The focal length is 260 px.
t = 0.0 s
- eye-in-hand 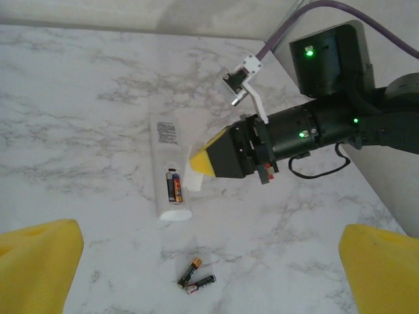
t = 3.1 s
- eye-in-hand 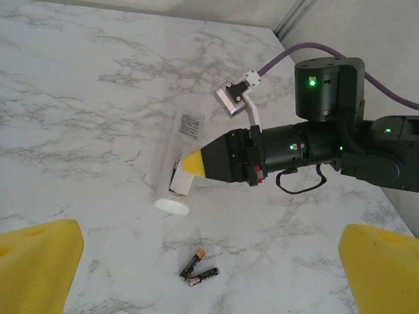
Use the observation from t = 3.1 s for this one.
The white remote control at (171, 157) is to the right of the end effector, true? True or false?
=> False
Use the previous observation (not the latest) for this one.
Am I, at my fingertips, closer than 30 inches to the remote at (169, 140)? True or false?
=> True
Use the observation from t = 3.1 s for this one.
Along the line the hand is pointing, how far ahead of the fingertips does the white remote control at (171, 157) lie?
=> Estimated 9.9 inches.
